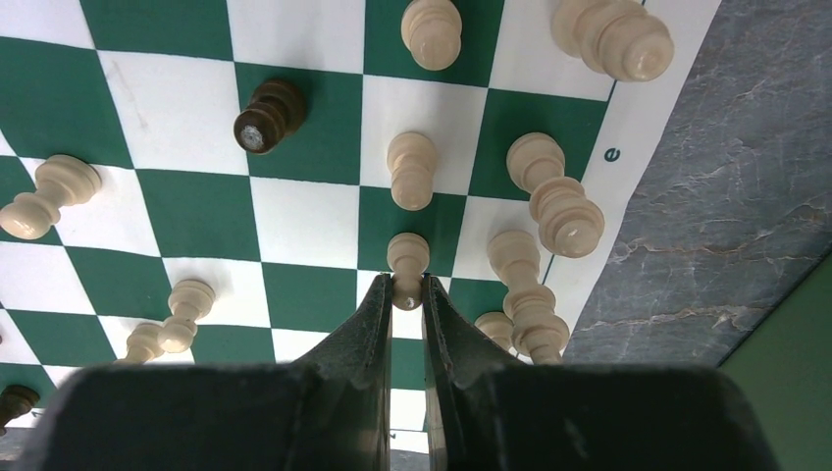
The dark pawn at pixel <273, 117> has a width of 13 millimetres.
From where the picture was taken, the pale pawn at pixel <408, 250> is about 150 millimetres away.
